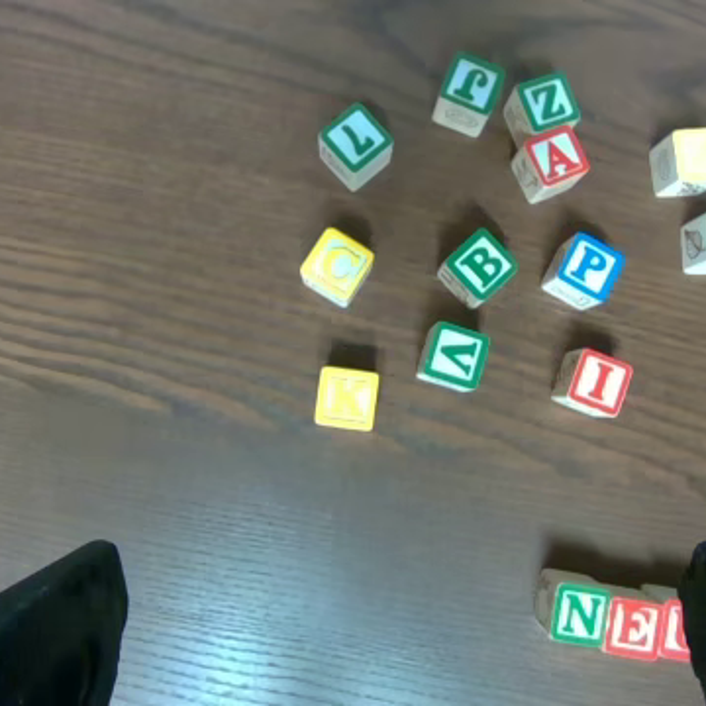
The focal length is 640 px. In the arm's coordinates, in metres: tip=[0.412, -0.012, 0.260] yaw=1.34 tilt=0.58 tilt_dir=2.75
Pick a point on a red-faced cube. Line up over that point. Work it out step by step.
Red-faced cube: at (593, 383)
Spot straight below the gripper: (346, 467)
Offset right in the picture ≈ 0.131 m
Offset up in the picture ≈ 0.046 m
Picture right, in the arm's axes = (cos(yaw), sin(yaw)) = (cos(1.34), sin(1.34)) = (0.229, 0.973)
Picture up, in the arm's axes = (-sin(yaw), cos(yaw)) = (-0.973, 0.229)
Move = offset right × picture right + offset up × picture up = 0.131 × (0.229, 0.973) + 0.046 × (-0.973, 0.229) = (-0.015, 0.138) m
New position = tip + move = (0.412, -0.012) + (-0.015, 0.138) = (0.397, 0.126) m
Length of the move = √((-0.015)² + 0.138²) = 0.139 m
Lined up already (within 0.02 m)? 0.139 ≥ 0.02, so no
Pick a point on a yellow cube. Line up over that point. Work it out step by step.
Yellow cube: at (340, 261)
Spot straight below the gripper: (346, 467)
Offset right in the picture ≈ -0.006 m
Offset up in the picture ≈ 0.109 m
Picture right, in the arm's axes = (cos(yaw), sin(yaw)) = (cos(1.34), sin(1.34)) = (0.229, 0.973)
Picture up, in the arm's axes = (-sin(yaw), cos(yaw)) = (-0.973, 0.229)
Move = offset right × picture right + offset up × picture up = -0.006 × (0.229, 0.973) + 0.109 × (-0.973, 0.229) = (-0.107, 0.019) m
New position = tip + move = (0.412, -0.012) + (-0.107, 0.019) = (0.305, 0.007) m
Length of the move = √((-0.107)² + 0.019²) = 0.109 m
Lined up already (within 0.02 m)? 0.109 ≥ 0.02, so no
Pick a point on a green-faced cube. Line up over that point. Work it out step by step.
Green-faced cube: at (357, 144)
Spot straight below the gripper: (346, 467)
Offset right in the picture ≈ 0.002 m
Offset up in the picture ≈ 0.174 m
Picture right, in the arm's axes = (cos(yaw), sin(yaw)) = (cos(1.34), sin(1.34)) = (0.229, 0.973)
Picture up, in the arm's axes = (-sin(yaw), cos(yaw)) = (-0.973, 0.229)
Move = offset right × picture right + offset up × picture up = 0.002 × (0.229, 0.973) + 0.174 × (-0.973, 0.229) = (-0.169, 0.042) m
New position = tip + move = (0.412, -0.012) + (-0.169, 0.042) = (0.243, 0.030) m
Length of the move = √((-0.169)² + 0.042²) = 0.174 m
Lined up already (within 0.02 m)? 0.174 ≥ 0.02, so no
